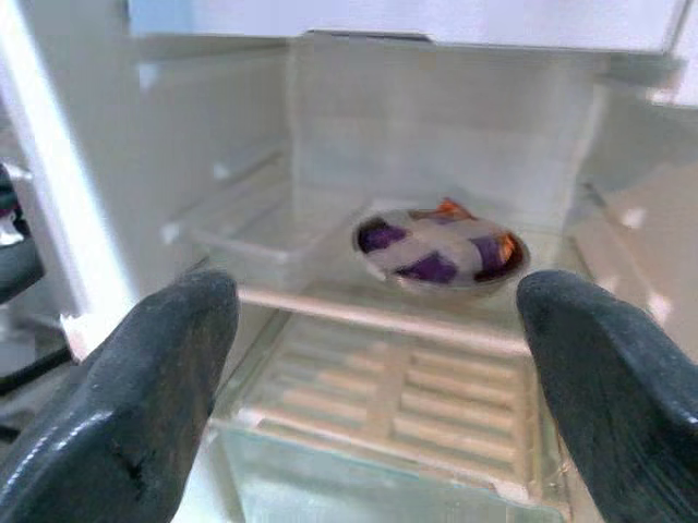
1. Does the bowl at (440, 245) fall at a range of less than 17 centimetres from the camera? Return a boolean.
false
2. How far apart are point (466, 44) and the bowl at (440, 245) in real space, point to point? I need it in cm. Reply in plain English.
Around 19.7 centimetres, point to point.
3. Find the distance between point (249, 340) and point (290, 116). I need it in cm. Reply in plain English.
Roughly 28.6 centimetres in a straight line.
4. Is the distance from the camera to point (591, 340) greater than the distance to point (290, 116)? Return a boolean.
false
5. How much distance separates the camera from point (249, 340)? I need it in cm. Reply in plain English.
Roughly 54.9 centimetres from the viewpoint.
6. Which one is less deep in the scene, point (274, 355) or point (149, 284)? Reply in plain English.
Point (149, 284), I think.
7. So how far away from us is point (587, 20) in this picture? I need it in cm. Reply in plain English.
It's roughly 21.3 centimetres from the lens.
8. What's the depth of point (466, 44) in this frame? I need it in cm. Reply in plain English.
It's roughly 23.5 centimetres from the lens.
